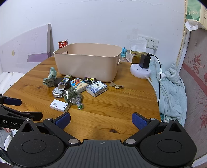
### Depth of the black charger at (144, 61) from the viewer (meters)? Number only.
0.429

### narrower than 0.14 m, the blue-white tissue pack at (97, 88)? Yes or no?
yes

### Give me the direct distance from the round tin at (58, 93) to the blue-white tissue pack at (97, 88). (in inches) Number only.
5.4

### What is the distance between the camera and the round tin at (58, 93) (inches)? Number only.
12.2

